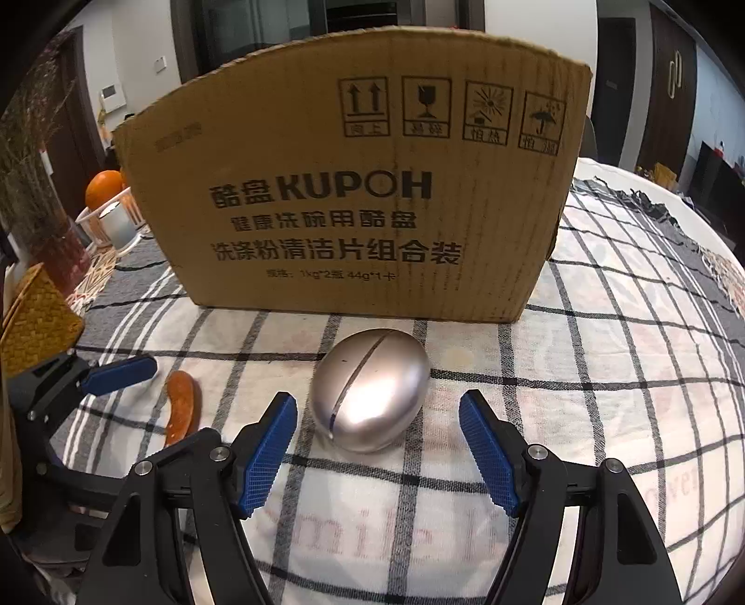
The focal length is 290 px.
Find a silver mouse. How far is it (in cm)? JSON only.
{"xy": [368, 387], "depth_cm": 11.5}
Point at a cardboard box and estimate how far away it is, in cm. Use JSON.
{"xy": [391, 171], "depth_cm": 9.9}
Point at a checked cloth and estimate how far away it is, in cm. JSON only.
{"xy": [622, 358], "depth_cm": 14.0}
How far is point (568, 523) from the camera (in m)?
0.087
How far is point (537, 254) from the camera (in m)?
0.119
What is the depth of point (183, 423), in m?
0.124
